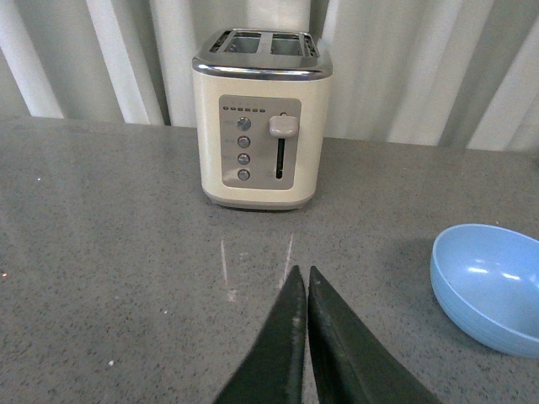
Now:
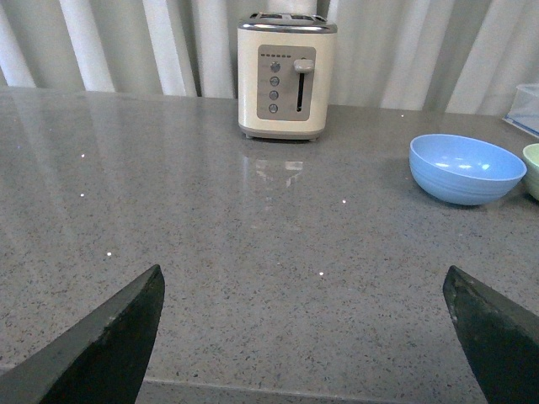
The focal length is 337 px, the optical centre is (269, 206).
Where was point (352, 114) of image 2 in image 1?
[352, 153]
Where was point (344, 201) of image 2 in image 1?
hidden
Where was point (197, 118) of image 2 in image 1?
[157, 163]
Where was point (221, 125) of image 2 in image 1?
[185, 177]
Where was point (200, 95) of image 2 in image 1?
[167, 123]
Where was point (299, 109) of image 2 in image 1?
[279, 176]
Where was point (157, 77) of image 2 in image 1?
[116, 101]
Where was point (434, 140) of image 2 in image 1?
[465, 236]
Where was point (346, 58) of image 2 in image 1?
[346, 82]
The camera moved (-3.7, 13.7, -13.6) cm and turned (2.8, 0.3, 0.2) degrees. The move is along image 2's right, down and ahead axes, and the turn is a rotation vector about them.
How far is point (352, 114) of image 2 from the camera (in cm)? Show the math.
Match in image 1: (352, 153)
Lens distortion: small
With the camera's turn undone = (352, 153) rotated by (-2.8, -0.3, -0.2) degrees = (349, 170)
Shift in y = 170 - 114 = 56 px
Pixels from centre = 170 - 206 = -36 px
Depth = (focal length × move down - pixels from centre × move ahead) / shift = (337 × 13.7 - (-36) × (-13.6)) / 56 = (4616.9 - 489.6) / 56 = 4127.3 / 56 = 73.7 cm
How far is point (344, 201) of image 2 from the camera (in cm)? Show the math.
Match in image 1: hidden, so can't triangulate
Estimated depth ≈ 42.1 cm
